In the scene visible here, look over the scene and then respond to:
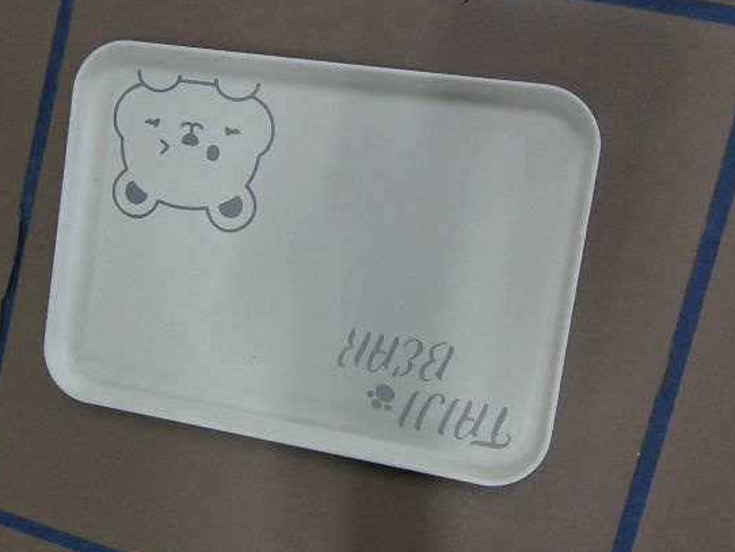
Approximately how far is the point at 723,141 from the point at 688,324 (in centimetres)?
9.9

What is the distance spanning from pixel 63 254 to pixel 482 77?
0.901 ft

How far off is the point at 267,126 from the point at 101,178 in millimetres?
111

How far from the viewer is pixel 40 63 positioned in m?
0.39

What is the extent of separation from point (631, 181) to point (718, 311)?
8.4cm

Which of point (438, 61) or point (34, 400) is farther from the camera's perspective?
point (34, 400)

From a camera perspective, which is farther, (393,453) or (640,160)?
(393,453)

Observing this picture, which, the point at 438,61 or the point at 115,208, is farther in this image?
the point at 115,208

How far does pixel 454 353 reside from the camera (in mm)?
361

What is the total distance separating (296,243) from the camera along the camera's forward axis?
0.37m

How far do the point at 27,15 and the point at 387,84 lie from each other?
237 mm

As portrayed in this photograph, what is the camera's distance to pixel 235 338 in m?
0.38

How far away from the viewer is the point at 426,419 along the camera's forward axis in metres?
0.36

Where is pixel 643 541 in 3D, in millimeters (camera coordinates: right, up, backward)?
(153, -147, -353)

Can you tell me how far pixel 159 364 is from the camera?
0.39 metres

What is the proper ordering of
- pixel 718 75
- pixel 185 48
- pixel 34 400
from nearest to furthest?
pixel 718 75, pixel 185 48, pixel 34 400

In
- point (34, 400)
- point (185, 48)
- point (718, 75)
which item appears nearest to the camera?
point (718, 75)

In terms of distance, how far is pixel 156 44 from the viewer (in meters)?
0.37

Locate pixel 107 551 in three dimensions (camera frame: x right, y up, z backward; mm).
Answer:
(-167, -177, -402)

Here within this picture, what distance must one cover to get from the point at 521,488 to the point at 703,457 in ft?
0.32

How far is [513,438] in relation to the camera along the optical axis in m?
0.36

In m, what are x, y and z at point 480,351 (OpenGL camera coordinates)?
(0.064, -0.043, -0.359)

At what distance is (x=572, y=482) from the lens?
0.36m
